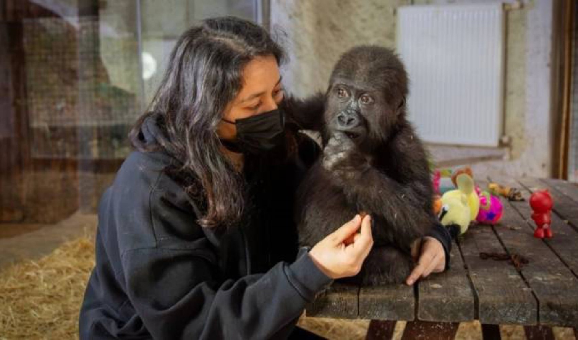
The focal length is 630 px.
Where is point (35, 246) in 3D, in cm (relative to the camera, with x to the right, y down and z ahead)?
(-153, 46, 379)

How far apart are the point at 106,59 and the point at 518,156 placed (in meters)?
3.04

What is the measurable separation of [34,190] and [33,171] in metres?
0.12

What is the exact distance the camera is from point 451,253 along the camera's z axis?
171 centimetres

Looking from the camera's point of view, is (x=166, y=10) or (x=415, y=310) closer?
(x=415, y=310)

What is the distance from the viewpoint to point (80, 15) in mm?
4059

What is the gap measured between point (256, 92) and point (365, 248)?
1.46ft

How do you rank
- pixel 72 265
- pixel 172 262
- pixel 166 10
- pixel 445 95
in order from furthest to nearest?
pixel 445 95
pixel 166 10
pixel 72 265
pixel 172 262

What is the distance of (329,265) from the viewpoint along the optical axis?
119 centimetres

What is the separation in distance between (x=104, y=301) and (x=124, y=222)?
29 centimetres

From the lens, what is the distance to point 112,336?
1.39 metres

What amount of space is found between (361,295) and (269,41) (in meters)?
0.61

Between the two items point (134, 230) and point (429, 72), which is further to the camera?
point (429, 72)

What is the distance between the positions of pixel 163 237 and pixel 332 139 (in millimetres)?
498

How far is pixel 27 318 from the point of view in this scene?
8.85 feet

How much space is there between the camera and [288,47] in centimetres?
205

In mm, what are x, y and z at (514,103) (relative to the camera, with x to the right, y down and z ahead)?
(1679, -497, 4672)

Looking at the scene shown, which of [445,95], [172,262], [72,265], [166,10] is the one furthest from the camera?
[445,95]

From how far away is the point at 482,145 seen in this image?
4.78 meters

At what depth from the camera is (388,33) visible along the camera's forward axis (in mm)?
4844

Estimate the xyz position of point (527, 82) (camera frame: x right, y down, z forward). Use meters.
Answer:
(1.75, -0.64, 4.60)

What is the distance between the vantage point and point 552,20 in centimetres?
443
